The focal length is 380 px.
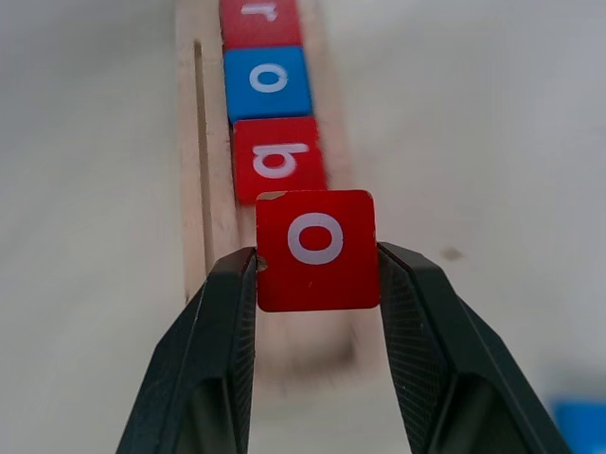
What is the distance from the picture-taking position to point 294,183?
120 mm

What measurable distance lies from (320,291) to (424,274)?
0.03 m

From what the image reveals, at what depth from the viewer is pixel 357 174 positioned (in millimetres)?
140

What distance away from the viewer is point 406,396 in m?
0.08

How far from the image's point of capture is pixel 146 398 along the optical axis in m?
0.06

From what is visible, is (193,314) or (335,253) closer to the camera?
(193,314)

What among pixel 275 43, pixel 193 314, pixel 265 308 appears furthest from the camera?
pixel 275 43

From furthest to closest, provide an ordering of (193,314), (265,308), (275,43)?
(275,43), (265,308), (193,314)

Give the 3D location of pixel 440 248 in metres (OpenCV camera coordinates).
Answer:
(0.051, 0.008, 0.133)

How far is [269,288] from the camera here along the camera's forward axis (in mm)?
95

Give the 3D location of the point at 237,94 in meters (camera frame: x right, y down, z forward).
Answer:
(-0.021, -0.046, 0.131)

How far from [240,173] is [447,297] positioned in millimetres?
76

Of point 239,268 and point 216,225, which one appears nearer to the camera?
point 239,268

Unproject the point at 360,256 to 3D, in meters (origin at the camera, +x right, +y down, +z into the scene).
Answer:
(0.016, 0.008, 0.096)

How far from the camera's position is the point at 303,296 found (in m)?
0.10

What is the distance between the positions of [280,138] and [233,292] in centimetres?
6.7

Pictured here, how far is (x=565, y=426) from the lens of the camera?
0.365ft

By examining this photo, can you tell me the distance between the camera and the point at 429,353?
0.208 feet

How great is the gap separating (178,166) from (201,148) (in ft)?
0.05

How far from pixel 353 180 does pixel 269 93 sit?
4.3 cm

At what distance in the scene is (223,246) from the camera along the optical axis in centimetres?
12.1

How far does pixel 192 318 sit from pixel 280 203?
4.0cm

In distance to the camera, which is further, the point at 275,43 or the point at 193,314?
the point at 275,43
